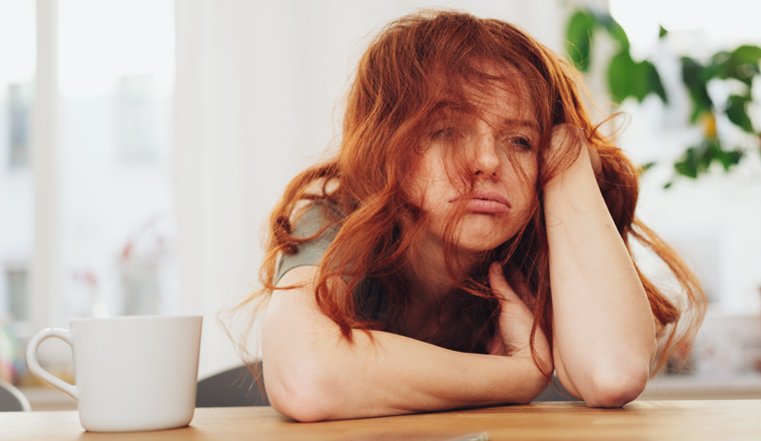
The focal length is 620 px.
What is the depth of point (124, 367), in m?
0.526
